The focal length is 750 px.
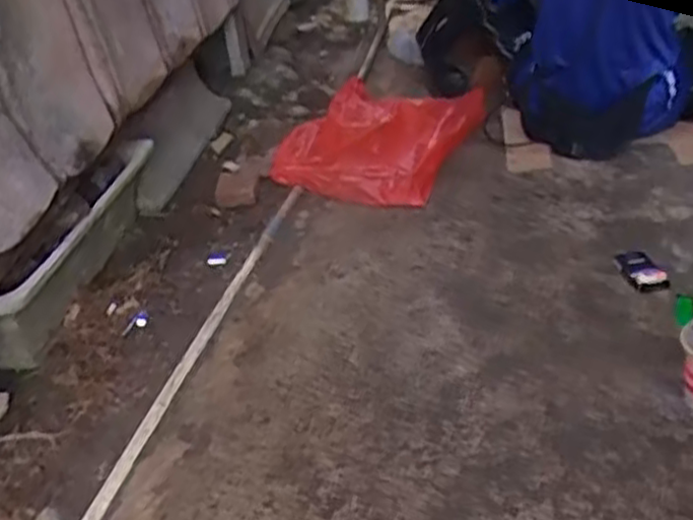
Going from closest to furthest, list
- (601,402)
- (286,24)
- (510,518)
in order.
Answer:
(510,518), (601,402), (286,24)

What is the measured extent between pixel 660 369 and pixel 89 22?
980 millimetres

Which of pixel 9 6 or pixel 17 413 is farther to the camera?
pixel 17 413

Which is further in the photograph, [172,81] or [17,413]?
[172,81]

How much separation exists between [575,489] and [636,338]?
1.201 feet

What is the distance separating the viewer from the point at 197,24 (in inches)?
50.81

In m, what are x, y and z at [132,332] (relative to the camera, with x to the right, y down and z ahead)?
(-0.343, 0.116, 1.208)

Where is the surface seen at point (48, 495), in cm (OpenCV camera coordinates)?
(-38.0, 29.9, 96.1)

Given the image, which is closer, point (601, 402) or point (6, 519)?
point (6, 519)

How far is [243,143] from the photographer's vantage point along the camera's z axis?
1.635m

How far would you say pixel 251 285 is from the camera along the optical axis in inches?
50.88

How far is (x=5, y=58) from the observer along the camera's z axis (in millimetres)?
944

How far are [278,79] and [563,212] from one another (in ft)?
2.306

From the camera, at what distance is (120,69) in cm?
113.3

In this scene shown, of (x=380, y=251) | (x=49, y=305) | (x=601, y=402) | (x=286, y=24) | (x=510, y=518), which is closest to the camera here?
(x=510, y=518)

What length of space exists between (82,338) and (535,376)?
69.6 cm

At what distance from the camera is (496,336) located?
1.162m

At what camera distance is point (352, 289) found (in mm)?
1281

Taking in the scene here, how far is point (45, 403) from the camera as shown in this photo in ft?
3.576

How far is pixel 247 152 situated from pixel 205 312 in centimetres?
49.5

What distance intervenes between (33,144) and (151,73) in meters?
0.278

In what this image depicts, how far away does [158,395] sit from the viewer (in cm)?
110.3

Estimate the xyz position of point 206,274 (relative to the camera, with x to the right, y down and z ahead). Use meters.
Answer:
(-0.246, 0.026, 1.320)
